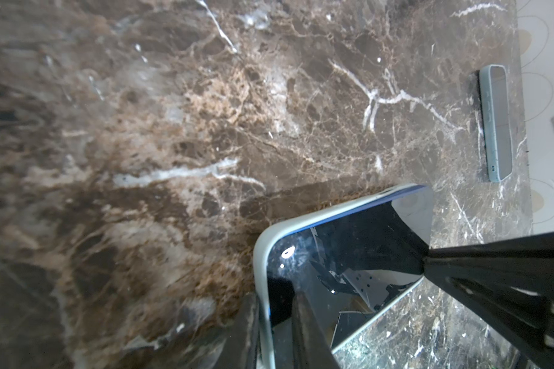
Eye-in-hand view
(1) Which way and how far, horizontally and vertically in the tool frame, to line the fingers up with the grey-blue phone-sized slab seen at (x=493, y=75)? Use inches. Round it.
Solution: right: 12 inches; up: 3 inches
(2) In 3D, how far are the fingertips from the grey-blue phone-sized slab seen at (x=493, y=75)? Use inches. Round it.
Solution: 16 inches
